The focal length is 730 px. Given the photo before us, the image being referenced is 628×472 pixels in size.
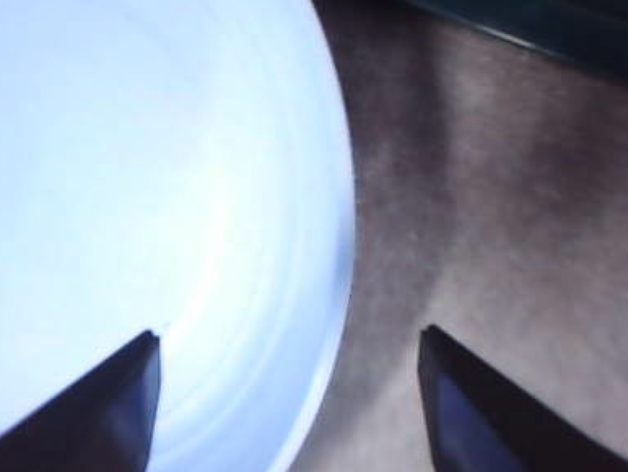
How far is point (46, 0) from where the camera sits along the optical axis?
194mm

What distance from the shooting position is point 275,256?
0.572 ft

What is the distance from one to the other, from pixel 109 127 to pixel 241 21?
4.9 cm

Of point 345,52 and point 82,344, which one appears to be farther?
point 82,344

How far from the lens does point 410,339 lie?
0.17 meters

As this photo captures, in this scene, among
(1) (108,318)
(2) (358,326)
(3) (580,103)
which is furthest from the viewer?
(1) (108,318)

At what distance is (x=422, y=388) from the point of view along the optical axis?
120mm

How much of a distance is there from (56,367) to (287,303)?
0.07m

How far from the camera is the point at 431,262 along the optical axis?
0.17 meters

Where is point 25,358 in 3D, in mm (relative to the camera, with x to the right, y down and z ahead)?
(-82, 35, 209)

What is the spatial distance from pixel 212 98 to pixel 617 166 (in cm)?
9.2

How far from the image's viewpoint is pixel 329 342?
14.9 cm

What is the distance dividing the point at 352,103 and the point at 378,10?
0.072ft

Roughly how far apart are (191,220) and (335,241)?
49 mm

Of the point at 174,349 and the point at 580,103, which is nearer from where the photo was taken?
the point at 580,103

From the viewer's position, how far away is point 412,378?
0.17 metres

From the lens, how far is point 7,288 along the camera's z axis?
0.688 feet

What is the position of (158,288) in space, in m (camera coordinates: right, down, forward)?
(-0.040, 0.014, 0.190)

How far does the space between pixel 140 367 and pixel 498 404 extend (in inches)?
1.95

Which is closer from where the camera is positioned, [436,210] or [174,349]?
[436,210]

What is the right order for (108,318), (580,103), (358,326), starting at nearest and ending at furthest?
(580,103), (358,326), (108,318)

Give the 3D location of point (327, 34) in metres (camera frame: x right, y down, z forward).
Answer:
(0.003, -0.048, 0.172)

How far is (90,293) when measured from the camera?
7.81 inches
